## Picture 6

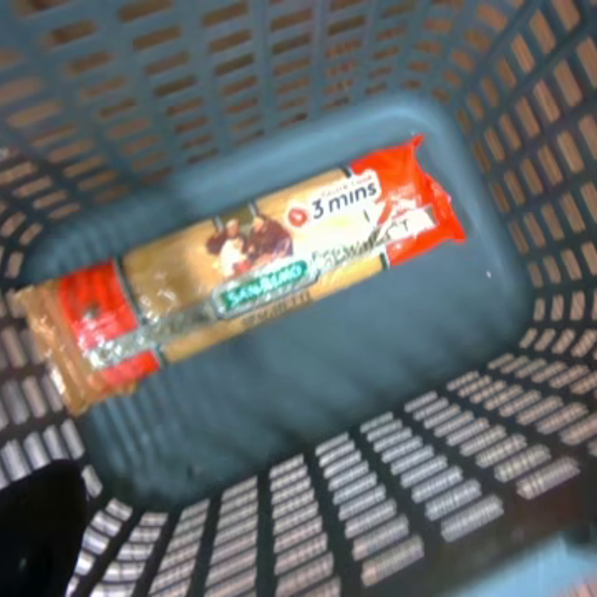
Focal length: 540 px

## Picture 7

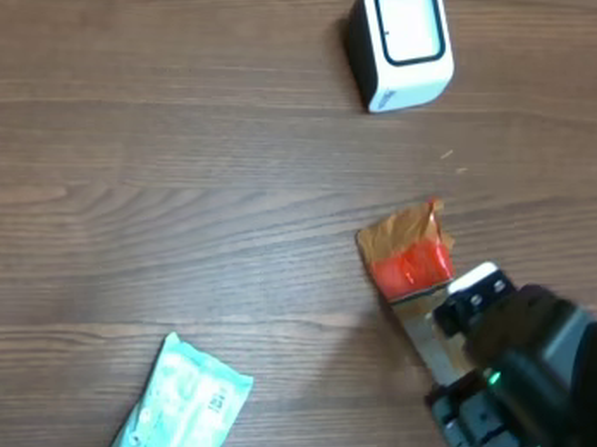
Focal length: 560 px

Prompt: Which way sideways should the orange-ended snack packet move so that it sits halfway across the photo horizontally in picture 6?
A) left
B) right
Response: B

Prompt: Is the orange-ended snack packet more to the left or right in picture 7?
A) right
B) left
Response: A

